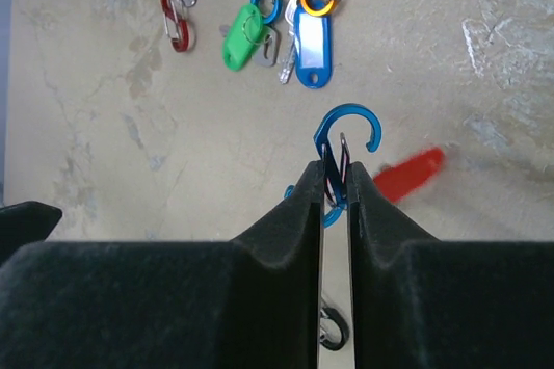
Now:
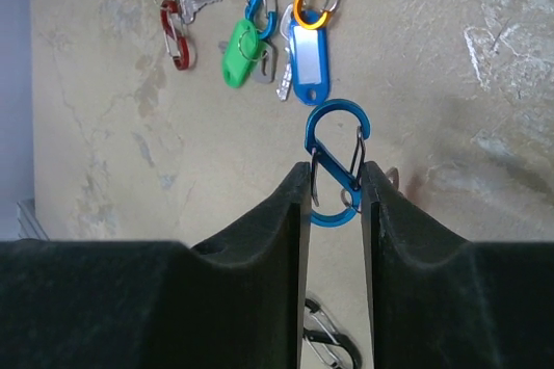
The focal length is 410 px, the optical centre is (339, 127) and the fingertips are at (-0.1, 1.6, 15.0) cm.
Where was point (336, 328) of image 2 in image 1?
[325, 302]
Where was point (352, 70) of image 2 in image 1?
[355, 55]
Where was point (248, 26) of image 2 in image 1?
[254, 11]
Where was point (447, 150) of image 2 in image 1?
[441, 131]
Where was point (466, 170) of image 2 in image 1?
[458, 150]
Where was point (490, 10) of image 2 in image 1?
[486, 5]
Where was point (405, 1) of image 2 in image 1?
out of view
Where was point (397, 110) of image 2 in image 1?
[396, 94]
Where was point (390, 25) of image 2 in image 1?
[393, 15]
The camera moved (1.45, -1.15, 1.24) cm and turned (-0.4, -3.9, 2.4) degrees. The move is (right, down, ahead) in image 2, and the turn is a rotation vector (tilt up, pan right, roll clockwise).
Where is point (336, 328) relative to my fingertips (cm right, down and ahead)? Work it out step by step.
Same point in image 1: (325, 302)
Lens distortion: small
Without the rotation = (325, 302) rotated by (0.4, 3.9, -2.4) degrees = (360, 299)
Disparity in y = 299 − 328 = -29 px
Pixels from centre = 299 − 127 = 172 px
Depth = (focal length × move down − pixels from centre × move ahead) ÷ disparity = (410 × (-1.15) − 172 × 1.24) ÷ (-29) = (-471.5 − 213.28) ÷ (-29) = -684.78 ÷ (-29) = 23.6 cm
Right of the camera = (x − centre x) × depth ÷ focal length = (336 − 339) × 23.6 ÷ 410 = -0.2 cm
Down from the camera = (y − centre y) × depth ÷ focal length = (328 − 127) × 23.6 ÷ 410 = 11.6 cm
Offset = (right, down, depth) − fingertips = (-0.2, 11.6, 23.6) − (-0.1, 1.6, 15.0) = (-0.1, 10.0, 8.6) cm
If I closed now, would that point be between the fingertips? no
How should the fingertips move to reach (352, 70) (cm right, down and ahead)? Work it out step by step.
Same point in image 1: (355, 55)
Lens distortion: small
Without the rotation = (355, 55) rotated by (0.4, 3.9, -2.4) degrees = (380, 50)
Disparity in x = 380 − 352 = 28 px
Pixels from centre = 380 − 339 = 41 px
Depth = (focal length × move right − pixels from centre × move ahead) ÷ disparity = (410 × 1.45 − 41 × 1.24) ÷ 28 = (594.5 − 50.84) ÷ 28 = 543.66 ÷ 28 = 19.4 cm
Right of the camera = (x − centre x) × depth ÷ focal length = (352 − 339) × 19.4 ÷ 410 = 0.6 cm
Down from the camera = (y − centre y) × depth ÷ focal length = (70 − 127) × 19.4 ÷ 410 = -2.7 cm
Offset = (right, down, depth) − fingertips = (0.6, -2.7, 19.4) − (-0.1, 1.6, 15.0) = (0.7, -4.3, 4.4) cm
If I closed now, would that point be between the fingertips? no
